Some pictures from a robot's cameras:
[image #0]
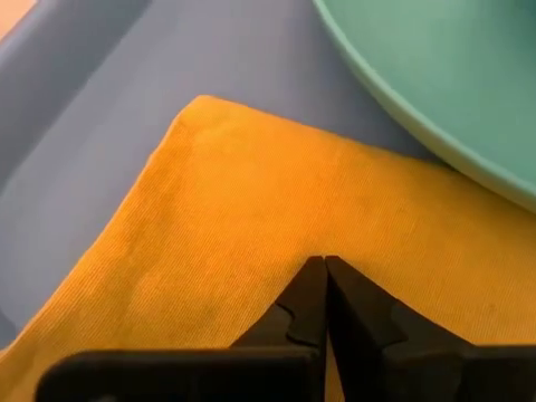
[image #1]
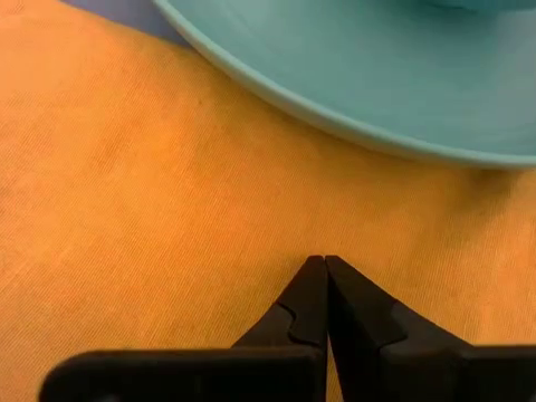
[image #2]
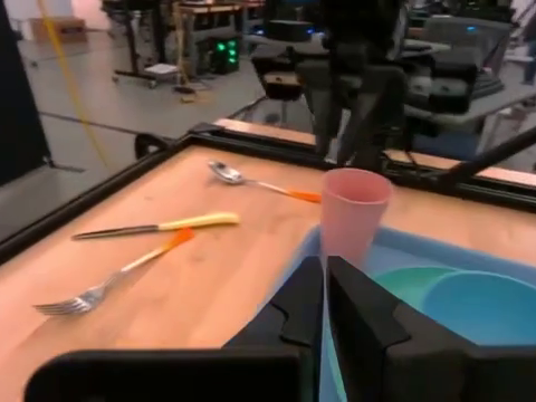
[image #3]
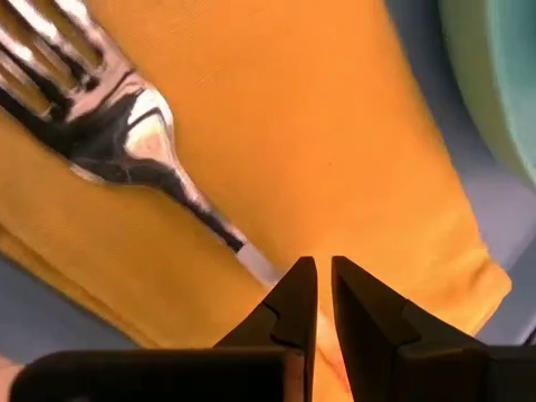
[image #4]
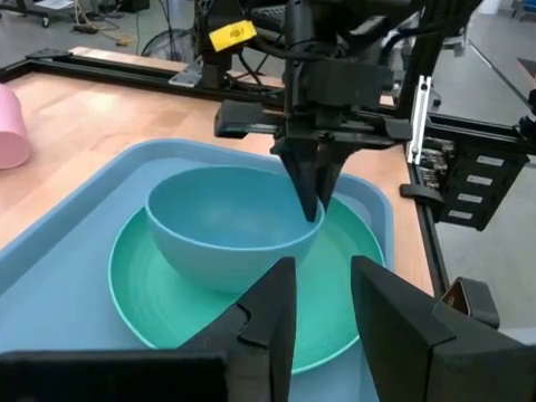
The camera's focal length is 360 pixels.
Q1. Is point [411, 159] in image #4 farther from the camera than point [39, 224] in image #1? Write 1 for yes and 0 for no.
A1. 1

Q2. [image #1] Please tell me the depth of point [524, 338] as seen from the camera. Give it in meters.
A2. 0.106m

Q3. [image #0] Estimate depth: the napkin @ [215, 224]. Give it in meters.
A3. 0.114m

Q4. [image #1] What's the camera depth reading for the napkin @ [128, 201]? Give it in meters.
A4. 0.109m

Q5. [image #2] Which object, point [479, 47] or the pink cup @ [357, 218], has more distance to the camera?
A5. point [479, 47]

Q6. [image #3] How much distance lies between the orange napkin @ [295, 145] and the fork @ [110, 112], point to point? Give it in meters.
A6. 0.051m

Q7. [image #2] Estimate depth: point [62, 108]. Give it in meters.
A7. 3.400m

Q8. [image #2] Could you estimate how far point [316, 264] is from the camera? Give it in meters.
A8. 0.099m

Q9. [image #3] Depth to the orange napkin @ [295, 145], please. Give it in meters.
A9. 0.110m

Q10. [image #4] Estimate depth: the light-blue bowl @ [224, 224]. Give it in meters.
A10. 0.375m

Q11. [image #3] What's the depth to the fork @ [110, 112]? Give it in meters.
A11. 0.084m

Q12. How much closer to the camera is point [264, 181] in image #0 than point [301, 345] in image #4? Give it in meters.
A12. 0.182m

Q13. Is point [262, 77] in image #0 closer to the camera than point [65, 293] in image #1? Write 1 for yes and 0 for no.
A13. 0

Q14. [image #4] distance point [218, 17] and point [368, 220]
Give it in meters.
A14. 0.421m

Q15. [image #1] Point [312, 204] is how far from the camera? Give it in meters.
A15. 0.114m

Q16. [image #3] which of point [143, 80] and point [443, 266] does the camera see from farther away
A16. point [443, 266]

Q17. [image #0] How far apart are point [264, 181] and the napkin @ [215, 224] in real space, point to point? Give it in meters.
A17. 0.021m

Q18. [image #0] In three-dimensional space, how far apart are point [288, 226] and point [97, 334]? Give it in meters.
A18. 0.062m

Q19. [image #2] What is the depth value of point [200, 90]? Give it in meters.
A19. 4.155m

